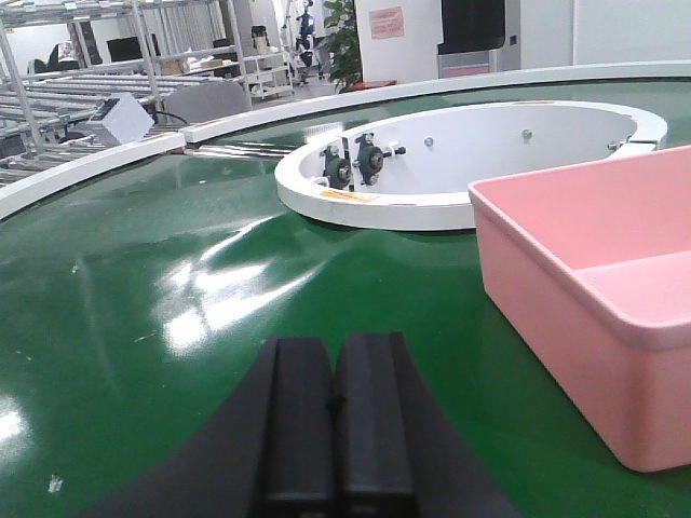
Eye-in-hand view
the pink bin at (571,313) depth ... 30.4 centimeters.
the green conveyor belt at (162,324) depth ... 51.0 centimeters.
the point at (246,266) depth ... 60.5 centimeters.
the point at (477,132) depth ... 109.8 centimeters.
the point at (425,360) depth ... 40.0 centimeters.
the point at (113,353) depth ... 47.3 centimeters.
